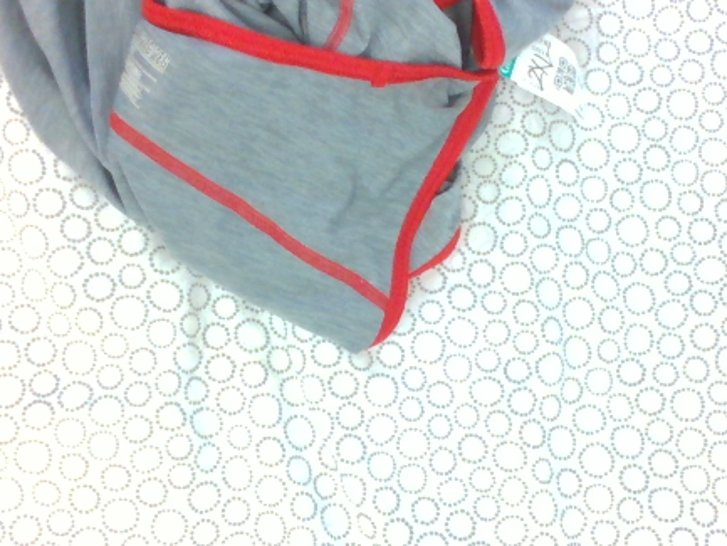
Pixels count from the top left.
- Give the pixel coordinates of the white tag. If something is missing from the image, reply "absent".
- (551, 76)
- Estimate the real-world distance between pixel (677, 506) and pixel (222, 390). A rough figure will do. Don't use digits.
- Twenty-four centimetres.
